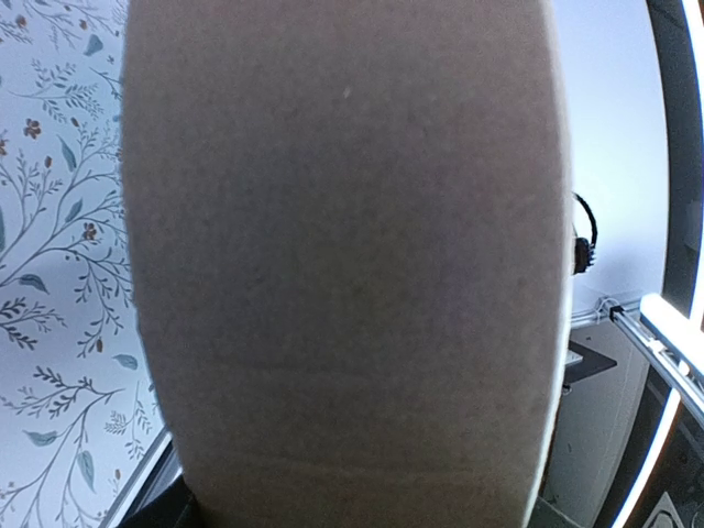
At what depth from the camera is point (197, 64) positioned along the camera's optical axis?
44 millimetres

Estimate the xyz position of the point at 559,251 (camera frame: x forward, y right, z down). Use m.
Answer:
(0.043, 0.027, -0.001)

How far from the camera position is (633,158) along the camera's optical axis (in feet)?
2.191

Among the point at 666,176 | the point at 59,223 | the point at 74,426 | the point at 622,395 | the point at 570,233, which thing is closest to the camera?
the point at 570,233

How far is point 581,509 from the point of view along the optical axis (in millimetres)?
2658

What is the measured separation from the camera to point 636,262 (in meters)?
0.750

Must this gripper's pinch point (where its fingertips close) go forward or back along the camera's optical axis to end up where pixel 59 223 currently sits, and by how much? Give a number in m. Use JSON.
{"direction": "forward", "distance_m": 0.131}

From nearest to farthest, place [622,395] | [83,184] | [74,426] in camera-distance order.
[74,426] < [83,184] < [622,395]

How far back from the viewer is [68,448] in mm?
188

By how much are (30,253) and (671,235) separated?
3231 millimetres

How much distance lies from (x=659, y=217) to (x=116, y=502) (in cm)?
111.1

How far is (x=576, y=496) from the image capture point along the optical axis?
2.807 metres

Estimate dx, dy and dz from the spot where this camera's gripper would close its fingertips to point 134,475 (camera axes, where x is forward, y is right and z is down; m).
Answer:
(0.147, -0.177, 0.127)

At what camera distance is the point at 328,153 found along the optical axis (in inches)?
1.75

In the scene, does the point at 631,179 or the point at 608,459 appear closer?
the point at 631,179

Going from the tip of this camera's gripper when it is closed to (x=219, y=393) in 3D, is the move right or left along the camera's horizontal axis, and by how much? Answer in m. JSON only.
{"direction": "left", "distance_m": 0.020}

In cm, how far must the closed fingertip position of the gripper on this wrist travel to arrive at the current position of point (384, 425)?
5.2

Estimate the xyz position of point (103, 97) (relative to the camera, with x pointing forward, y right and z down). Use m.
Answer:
(0.277, -0.229, -0.151)

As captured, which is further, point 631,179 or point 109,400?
point 631,179

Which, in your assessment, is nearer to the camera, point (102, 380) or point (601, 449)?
point (102, 380)

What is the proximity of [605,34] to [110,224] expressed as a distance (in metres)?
0.937

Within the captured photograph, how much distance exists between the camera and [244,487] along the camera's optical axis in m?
0.054

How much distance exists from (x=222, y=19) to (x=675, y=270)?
3.268m

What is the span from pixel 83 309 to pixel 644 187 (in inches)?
40.47

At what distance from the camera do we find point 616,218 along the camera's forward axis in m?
0.718

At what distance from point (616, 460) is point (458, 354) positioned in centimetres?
411.2

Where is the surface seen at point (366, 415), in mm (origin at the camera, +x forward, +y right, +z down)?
(49, 3, 22)
